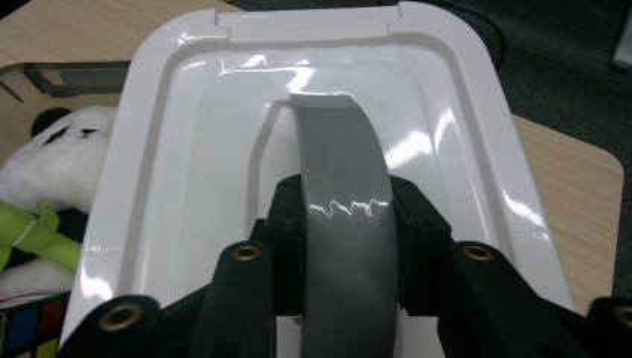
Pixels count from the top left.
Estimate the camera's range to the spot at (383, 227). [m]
The spot at (383, 227) sits about 0.075 m away.
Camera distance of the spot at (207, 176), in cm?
Around 12.0 cm.
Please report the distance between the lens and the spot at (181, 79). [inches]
5.8 in.
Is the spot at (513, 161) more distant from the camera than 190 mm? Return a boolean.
false
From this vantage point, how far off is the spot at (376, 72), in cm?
Roughly 14.8 cm.
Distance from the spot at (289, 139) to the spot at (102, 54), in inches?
Looks like 16.8 in.
